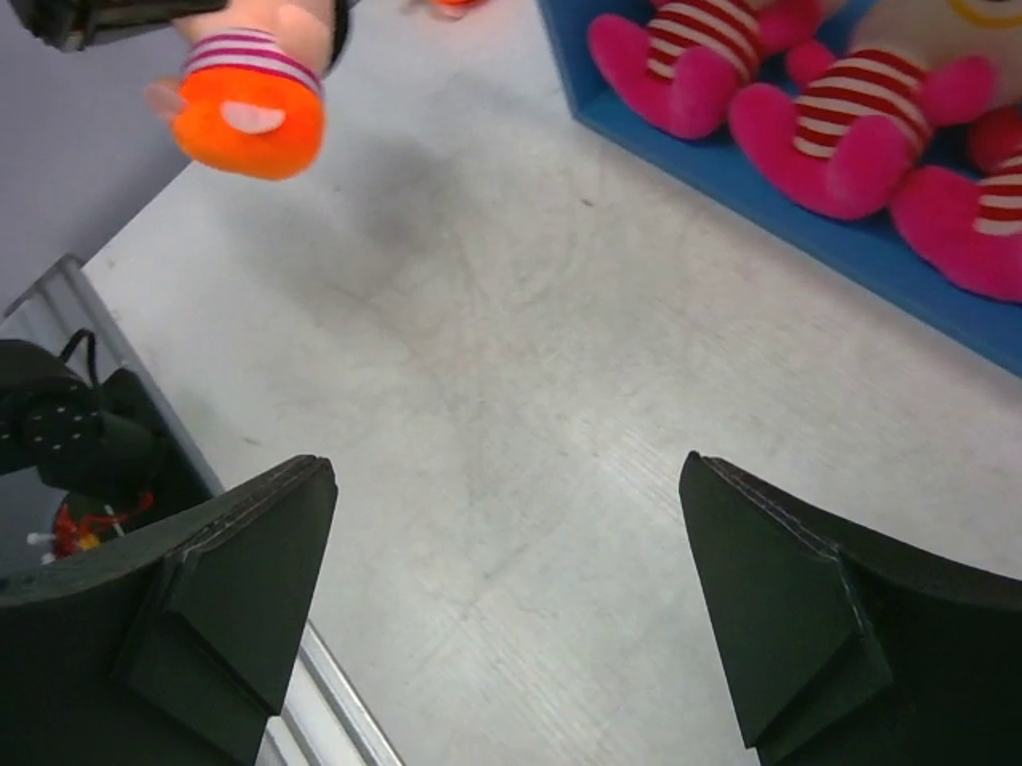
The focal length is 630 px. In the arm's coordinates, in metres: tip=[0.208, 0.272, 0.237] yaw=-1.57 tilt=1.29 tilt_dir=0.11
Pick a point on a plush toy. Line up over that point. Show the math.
Plush toy: pixel (679, 67)
Going straight down, the gripper lands at: (640, 570)
Error right in the picture ~ 0.057 m
Error up in the picture ~ 0.290 m
Picture right, in the arm's axes = (cos(yaw), sin(yaw)) = (cos(-1.57), sin(-1.57)) = (0.001, -1.000)
Picture up, in the arm's axes = (-sin(yaw), cos(yaw)) = (1.000, 0.001)
Move = error right * picture right + error up * picture up = 0.057 * (0.001, -1.000) + 0.290 * (1.000, 0.001) = (0.290, -0.057) m
Goal = tip + move = (0.208, 0.272) + (0.290, -0.057) = (0.498, 0.215) m
Distance to move = sqrt(0.290**2 + (-0.057)**2) = 0.296 m
Lined up before the move (within 0.02 m)? 0.296 >= 0.02, so no
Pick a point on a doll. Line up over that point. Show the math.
Doll: pixel (243, 107)
Going straight down, the gripper lands at: (640, 570)
Error right in the picture ~ -0.170 m
Error up in the picture ~ 0.227 m
Picture right, in the arm's axes = (cos(yaw), sin(yaw)) = (cos(-1.57), sin(-1.57)) = (0.001, -1.000)
Picture up, in the arm's axes = (-sin(yaw), cos(yaw)) = (1.000, 0.001)
Move = error right * picture right + error up * picture up = -0.170 * (0.001, -1.000) + 0.227 * (1.000, 0.001) = (0.227, 0.170) m
Goal = tip + move = (0.208, 0.272) + (0.227, 0.170) = (0.435, 0.442) m
Distance to move = sqrt(0.227**2 + 0.170**2) = 0.284 m
Lined up before the move (within 0.02 m)? 0.284 >= 0.02, so no
